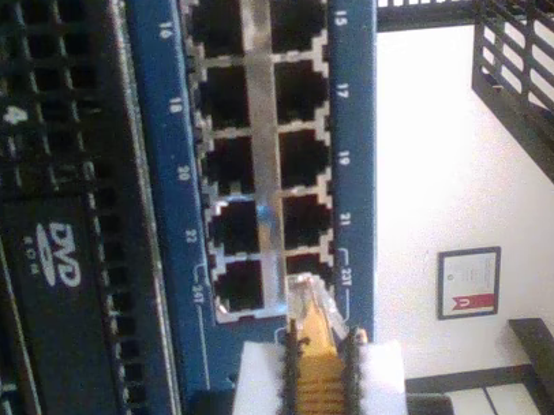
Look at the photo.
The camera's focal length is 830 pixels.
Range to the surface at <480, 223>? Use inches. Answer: 169.2
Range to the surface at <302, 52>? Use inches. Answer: 5.8
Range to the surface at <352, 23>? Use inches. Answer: 5.8
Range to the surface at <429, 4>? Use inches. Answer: 35.1
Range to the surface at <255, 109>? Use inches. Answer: 6.0
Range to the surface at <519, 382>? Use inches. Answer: 177.0
